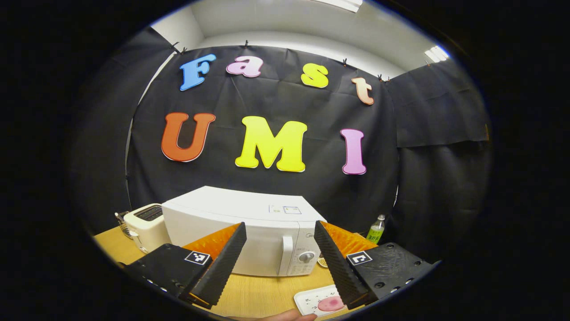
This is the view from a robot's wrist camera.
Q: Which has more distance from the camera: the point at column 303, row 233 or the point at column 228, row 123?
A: point at column 228, row 123
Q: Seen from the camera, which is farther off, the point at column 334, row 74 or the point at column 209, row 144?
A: point at column 334, row 74
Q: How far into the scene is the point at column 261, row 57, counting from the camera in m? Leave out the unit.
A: 0.680
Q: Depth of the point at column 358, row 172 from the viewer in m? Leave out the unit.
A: 0.686
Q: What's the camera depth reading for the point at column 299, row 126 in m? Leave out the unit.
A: 0.696
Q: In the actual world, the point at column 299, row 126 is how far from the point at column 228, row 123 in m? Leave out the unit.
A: 0.353
